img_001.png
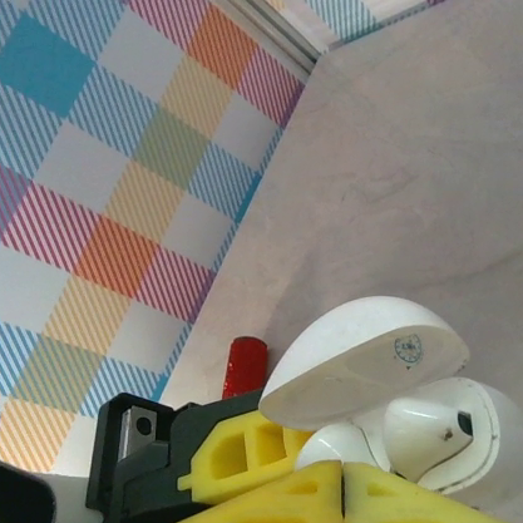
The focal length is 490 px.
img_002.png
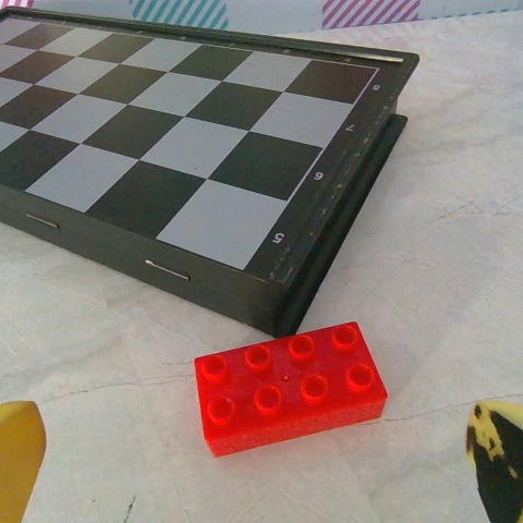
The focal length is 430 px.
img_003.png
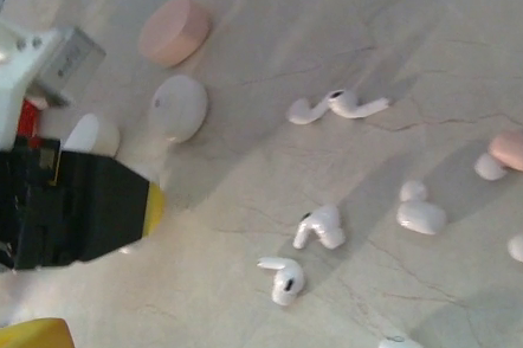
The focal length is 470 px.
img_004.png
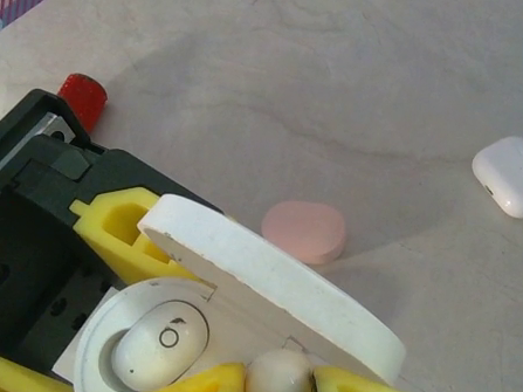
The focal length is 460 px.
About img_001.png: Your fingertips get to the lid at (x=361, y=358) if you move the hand 0 centimeters right, 2 centimeters up and 1 centimeter forward.
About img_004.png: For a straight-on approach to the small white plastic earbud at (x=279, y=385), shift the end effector 0 centimeters left and 1 centimeter up.
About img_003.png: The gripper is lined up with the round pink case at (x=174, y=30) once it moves 9 centimeters left and 1 centimeter up.
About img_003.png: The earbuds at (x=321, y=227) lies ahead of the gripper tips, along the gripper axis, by 13 centimeters.
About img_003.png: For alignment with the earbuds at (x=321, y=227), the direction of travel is right.
